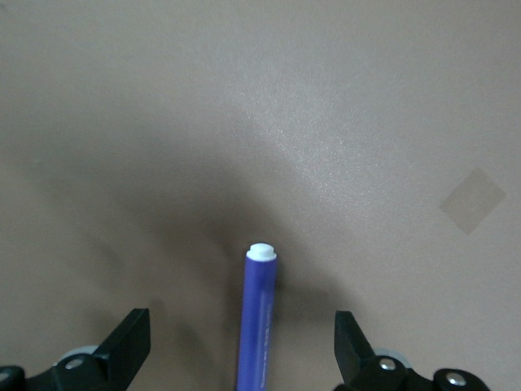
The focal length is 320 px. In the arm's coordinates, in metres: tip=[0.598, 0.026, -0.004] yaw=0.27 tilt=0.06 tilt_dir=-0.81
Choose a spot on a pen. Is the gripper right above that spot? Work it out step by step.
Pen: pixel (256, 322)
Going straight down, the gripper lands at: (243, 318)
Error right in the image ≈ 0.007 m
Error up in the image ≈ -0.001 m
Image right, in the arm's axes = (cos(yaw), sin(yaw)) = (cos(0.27), sin(0.27)) = (0.964, 0.267)
Image up, in the arm's axes = (-sin(yaw), cos(yaw)) = (-0.267, 0.964)
Move = error right × image right + error up × image up = 0.007 × (0.964, 0.267) + (-0.001) × (-0.267, 0.964) = (0.007, 0.001) m
New position = tip + move = (0.598, 0.026) + (0.007, 0.001) = (0.605, 0.027) m
Length of the move = √(0.007² + 0.001²) = 0.007 m
Lined up (within 0.02 m)? 0.007 < 0.02, so yes
